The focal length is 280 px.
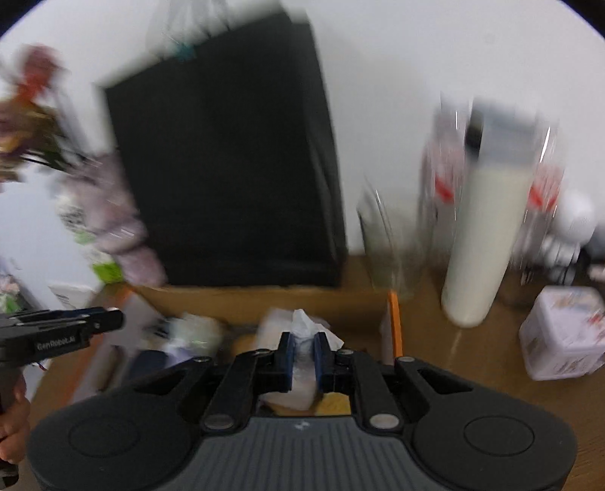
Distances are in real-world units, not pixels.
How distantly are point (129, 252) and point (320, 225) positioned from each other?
304mm

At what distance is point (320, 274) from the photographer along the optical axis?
30.4 centimetres

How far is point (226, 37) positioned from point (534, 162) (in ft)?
0.846

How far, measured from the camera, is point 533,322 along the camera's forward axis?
219 millimetres

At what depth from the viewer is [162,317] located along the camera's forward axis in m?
0.343

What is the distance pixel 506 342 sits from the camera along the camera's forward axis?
0.249 metres

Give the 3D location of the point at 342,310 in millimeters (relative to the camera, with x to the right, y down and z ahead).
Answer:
(37, 38, 274)

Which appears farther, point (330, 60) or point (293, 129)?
point (330, 60)

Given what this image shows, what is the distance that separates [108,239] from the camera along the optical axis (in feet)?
1.097

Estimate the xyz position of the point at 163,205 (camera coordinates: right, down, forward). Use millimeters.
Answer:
(-164, -78, 295)

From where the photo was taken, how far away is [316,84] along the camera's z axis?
0.221m

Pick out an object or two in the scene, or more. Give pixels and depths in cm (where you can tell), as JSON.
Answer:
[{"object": "tall cream cylinder", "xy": [488, 234], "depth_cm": 19.7}, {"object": "brown wooden desk", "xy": [473, 359], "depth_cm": 24.7}, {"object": "white lidded tub", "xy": [563, 332]}, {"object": "plain white wall", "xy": [416, 57], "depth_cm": 21.7}]

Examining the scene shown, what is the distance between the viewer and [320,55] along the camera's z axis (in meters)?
0.241

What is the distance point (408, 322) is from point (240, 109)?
0.903 feet

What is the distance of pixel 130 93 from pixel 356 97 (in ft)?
0.812

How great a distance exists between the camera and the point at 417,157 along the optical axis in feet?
0.995

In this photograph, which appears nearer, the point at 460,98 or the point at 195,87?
the point at 195,87

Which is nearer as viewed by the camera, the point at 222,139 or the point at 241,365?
the point at 241,365
